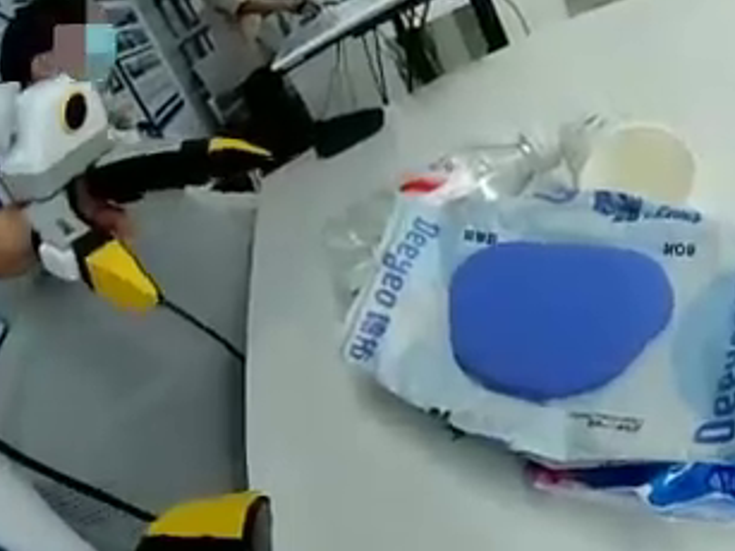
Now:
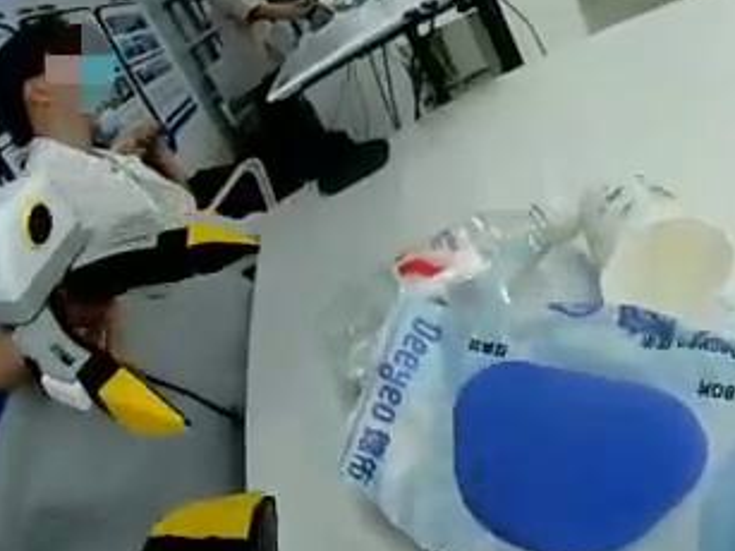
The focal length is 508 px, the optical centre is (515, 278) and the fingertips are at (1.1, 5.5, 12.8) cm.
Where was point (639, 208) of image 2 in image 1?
[611, 123]
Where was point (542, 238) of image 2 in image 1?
[527, 165]
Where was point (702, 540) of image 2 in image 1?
[675, 367]
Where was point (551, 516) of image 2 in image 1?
[537, 363]
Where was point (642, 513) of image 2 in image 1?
[620, 353]
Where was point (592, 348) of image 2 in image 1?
[571, 229]
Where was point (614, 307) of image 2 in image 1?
[589, 193]
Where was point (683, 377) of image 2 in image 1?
[650, 241]
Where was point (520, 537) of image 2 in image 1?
[509, 385]
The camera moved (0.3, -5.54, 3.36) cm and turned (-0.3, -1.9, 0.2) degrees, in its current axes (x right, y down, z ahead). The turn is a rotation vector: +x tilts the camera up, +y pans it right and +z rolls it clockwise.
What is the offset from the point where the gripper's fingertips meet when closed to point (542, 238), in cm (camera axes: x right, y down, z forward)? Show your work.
Same point in image 1: (527, 165)
Lens distortion: small
Corrected for the turn = (527, 165) rotated by (0.3, 1.9, -0.2) degrees = (543, 162)
Shift in y = 162 - 238 = -76 px
Pixels from centre = 162 - 278 = -116 px
Depth = (focal length · move down - pixels from centre · move ahead) / shift = (508 · (-5.54) - (-116) · 3.36) / (-76) = (-2814.32 - (-389.76)) / (-76) = -2424.56 / (-76) = 31.9 cm
Right of the camera = (x - centre x) · depth / focal length = (542 - 515) · 31.9 / 508 = 1.7 cm
Down from the camera = (y - centre y) · depth / focal length = (238 - 278) · 31.9 / 508 = -2.5 cm
From the fingertips = (right, down, depth) - fingertips = (1.7, -2.5, 31.9) - (1.1, 5.5, 12.8) = (0.6, -8.0, 19.1) cm
Would the fingertips close on that exact spot? no
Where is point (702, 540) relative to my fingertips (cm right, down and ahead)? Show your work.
Same point in image 1: (675, 367)
Lens distortion: too large to triangulate
Depth ≈ 14.4 cm
Right of the camera ≈ 6.2 cm
Down from the camera ≈ 8.7 cm
From the fingertips = (right, down, depth) - fingertips = (6.2, 8.7, 14.4) - (1.1, 5.5, 12.8) = (5.1, 3.2, 1.6) cm
Would the fingertips close on that exact spot? no
